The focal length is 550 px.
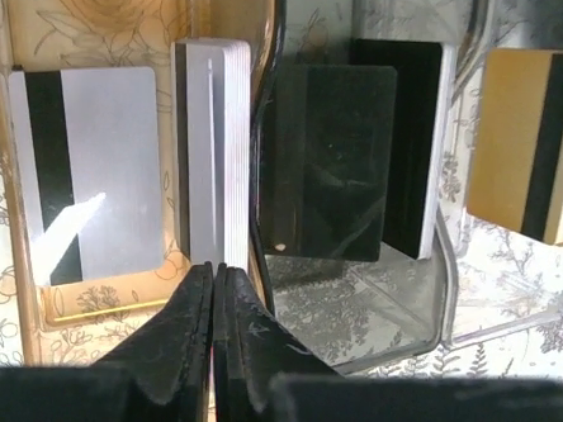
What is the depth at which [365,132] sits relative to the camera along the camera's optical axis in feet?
0.746

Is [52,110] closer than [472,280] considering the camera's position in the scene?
Yes

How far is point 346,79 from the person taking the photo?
0.223 metres

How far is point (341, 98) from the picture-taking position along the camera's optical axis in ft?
0.739

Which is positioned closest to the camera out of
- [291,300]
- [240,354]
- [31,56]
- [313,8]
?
[240,354]

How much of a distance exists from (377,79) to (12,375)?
0.680 ft

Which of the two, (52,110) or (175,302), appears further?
(52,110)

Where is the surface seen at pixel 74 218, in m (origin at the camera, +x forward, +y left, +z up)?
(0.210, 0.083, -0.003)

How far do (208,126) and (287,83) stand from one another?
2.59 inches

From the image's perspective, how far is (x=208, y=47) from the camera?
16.3 centimetres

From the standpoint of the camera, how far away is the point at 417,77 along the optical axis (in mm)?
213

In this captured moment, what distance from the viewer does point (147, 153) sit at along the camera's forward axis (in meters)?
0.216

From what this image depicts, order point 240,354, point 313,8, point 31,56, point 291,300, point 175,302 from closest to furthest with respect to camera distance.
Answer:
point 240,354 → point 175,302 → point 31,56 → point 313,8 → point 291,300

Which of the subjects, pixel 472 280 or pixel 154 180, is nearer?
pixel 154 180

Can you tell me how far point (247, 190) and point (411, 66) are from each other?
0.087 metres

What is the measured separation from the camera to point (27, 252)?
0.674ft

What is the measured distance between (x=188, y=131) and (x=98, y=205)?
0.060 metres

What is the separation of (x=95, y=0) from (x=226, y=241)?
101 millimetres

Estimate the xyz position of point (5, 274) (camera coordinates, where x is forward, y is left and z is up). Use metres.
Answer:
(0.208, 0.111, -0.025)

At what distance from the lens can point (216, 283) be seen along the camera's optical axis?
0.124 m

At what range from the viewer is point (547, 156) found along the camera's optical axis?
25.7 centimetres

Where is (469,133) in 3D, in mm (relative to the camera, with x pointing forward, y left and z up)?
(293, -96, 40)

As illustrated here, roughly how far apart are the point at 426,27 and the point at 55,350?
0.223 meters
